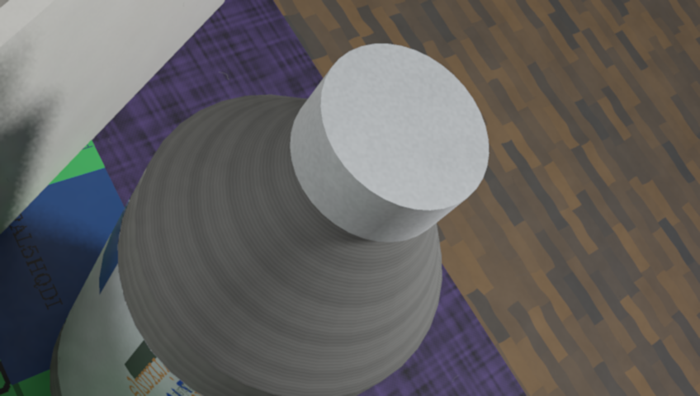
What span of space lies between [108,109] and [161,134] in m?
0.03

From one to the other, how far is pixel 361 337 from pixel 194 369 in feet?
0.10

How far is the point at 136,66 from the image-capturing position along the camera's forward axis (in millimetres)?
278

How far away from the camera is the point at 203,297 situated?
16.2 cm

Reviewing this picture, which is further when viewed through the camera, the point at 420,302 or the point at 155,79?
the point at 155,79

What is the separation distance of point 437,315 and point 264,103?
0.16 meters

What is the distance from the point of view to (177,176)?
16.9cm

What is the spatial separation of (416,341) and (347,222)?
4.6 cm

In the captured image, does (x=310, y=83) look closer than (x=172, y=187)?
No

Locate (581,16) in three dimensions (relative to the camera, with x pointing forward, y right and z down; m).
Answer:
(1.417, 0.356, -0.280)

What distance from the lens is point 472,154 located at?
14.9 centimetres

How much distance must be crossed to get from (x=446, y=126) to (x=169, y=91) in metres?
0.18

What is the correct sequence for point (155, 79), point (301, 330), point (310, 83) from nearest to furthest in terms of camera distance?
point (301, 330) < point (155, 79) < point (310, 83)

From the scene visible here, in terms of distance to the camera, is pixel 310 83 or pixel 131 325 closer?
pixel 131 325

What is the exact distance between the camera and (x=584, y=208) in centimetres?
124.6

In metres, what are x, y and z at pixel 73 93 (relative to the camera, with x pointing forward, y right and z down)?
(0.231, -0.069, -0.026)

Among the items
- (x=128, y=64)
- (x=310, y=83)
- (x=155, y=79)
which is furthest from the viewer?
(x=310, y=83)

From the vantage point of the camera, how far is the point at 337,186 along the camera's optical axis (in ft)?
0.46

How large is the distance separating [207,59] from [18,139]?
0.394 feet

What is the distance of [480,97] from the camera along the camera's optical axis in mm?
1252

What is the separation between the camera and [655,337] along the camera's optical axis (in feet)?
3.94

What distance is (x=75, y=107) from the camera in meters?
0.24

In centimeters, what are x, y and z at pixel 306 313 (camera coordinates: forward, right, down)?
(16.0, -0.8, 2.0)
